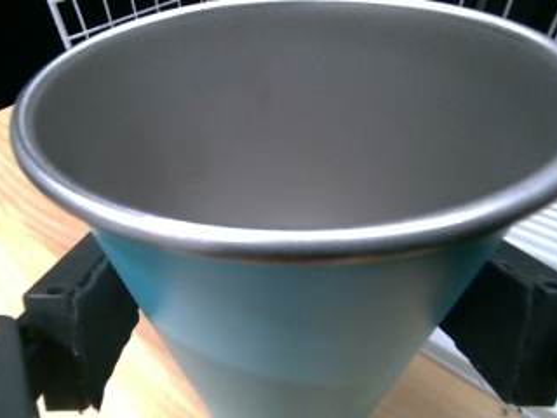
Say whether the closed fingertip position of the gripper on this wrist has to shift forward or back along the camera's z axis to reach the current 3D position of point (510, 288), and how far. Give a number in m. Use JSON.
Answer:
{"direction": "back", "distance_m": 0.041}

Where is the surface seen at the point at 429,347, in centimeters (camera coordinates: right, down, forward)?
(7.9, 7.4, 20.7)

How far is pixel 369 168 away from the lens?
0.096 m

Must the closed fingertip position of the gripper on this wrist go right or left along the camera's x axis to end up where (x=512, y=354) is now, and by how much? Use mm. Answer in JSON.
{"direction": "right", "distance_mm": 42}

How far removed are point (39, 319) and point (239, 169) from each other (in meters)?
0.059

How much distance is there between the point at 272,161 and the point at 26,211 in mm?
292

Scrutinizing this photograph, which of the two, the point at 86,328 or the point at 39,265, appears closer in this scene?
the point at 86,328

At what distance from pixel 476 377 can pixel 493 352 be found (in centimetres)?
14.7

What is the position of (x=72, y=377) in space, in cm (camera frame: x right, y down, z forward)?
(-3.7, 3.0, 6.4)

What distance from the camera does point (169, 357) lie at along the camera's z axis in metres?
0.209

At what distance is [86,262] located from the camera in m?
0.071

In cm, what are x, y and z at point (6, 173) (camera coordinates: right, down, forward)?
(-26.5, -3.5, 34.6)

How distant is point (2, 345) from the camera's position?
0.053 m

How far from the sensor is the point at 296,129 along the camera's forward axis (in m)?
0.099

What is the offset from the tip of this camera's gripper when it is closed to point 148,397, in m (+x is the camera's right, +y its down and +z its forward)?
(-0.068, 0.093, 0.080)

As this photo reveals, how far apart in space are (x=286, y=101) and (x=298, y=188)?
0.026 meters

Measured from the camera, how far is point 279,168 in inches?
4.15

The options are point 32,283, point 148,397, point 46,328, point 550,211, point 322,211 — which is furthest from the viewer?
point 550,211

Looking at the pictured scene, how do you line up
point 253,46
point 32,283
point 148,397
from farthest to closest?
point 32,283 > point 148,397 > point 253,46

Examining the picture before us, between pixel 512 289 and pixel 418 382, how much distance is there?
150mm

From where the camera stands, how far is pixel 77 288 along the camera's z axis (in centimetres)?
6.4

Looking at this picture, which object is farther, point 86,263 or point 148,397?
point 148,397

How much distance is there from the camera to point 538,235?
9.99 inches

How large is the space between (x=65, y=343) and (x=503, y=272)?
3.14 inches

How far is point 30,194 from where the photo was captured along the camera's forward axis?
0.321 m

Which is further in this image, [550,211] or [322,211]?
[550,211]

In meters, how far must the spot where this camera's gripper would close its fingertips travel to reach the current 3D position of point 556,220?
0.237
